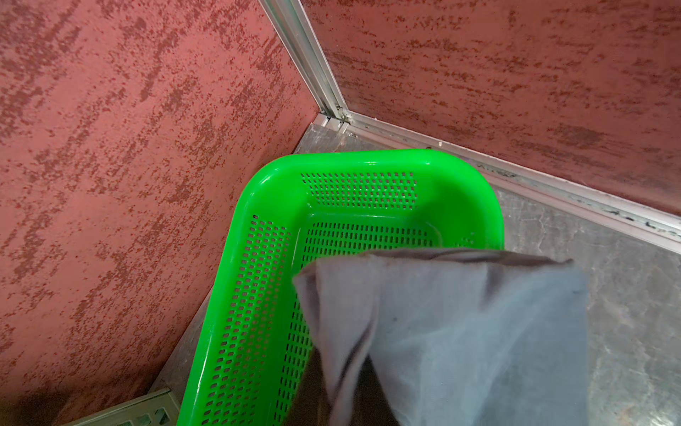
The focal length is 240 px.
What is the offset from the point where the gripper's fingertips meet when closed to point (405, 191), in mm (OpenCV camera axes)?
(76, -69, 170)

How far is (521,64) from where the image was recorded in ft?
0.70

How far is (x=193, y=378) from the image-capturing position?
9.01 inches

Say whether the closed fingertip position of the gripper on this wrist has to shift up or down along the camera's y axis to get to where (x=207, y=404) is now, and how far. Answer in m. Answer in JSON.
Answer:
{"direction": "down", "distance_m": 0.127}

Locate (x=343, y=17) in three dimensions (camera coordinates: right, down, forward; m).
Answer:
(0.009, -0.208, 0.278)

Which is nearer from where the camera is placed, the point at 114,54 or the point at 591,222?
the point at 114,54

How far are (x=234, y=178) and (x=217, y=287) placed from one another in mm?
164

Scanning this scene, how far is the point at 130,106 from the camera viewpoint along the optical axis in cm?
23.3

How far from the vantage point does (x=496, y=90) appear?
25.0cm

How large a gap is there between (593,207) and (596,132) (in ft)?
0.36

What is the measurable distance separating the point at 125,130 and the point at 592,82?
1.387 ft

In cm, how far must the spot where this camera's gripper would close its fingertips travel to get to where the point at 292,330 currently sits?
24.2

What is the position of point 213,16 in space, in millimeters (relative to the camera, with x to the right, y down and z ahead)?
(-133, -195, 258)

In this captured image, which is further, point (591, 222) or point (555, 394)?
point (591, 222)

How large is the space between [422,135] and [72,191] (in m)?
0.43

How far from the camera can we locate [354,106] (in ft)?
1.43

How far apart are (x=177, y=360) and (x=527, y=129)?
0.55 m

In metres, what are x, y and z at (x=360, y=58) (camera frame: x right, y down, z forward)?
(0.032, -0.189, 0.321)

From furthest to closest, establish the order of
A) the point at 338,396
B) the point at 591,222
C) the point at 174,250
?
the point at 174,250 → the point at 591,222 → the point at 338,396

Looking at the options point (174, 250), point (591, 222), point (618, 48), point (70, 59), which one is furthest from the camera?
point (174, 250)

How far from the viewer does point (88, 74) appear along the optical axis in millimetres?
203

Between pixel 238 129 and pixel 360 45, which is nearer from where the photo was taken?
pixel 360 45

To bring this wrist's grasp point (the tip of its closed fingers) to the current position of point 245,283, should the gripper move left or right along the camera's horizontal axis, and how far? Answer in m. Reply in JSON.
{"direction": "left", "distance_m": 0.104}

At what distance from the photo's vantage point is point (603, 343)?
8.40 inches

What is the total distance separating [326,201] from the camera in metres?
0.32

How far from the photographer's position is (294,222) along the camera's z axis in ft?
1.09
